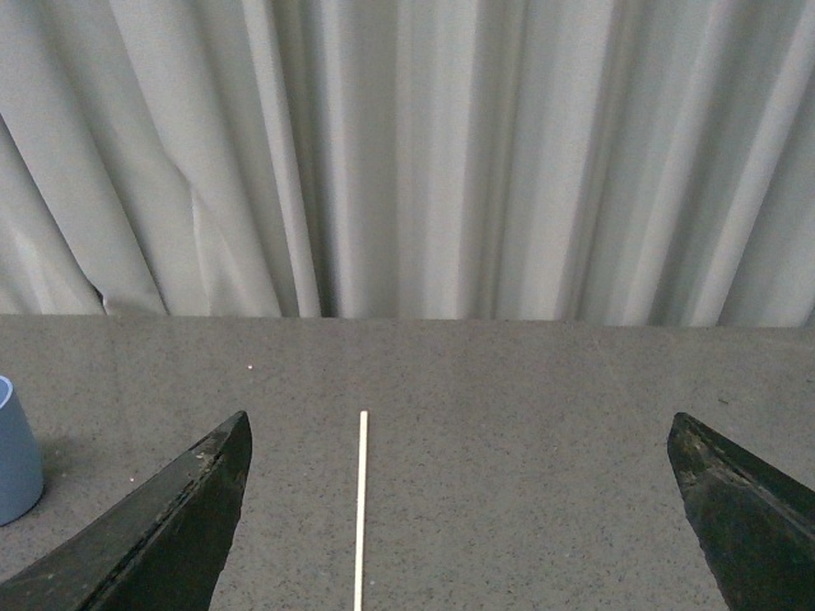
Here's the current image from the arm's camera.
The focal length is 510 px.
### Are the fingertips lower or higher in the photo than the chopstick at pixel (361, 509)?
Higher

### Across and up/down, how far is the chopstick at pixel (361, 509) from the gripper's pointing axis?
Left: 0.05 metres; down: 0.28 metres

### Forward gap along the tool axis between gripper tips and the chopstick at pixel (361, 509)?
0.20 metres

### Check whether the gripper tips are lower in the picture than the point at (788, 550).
No

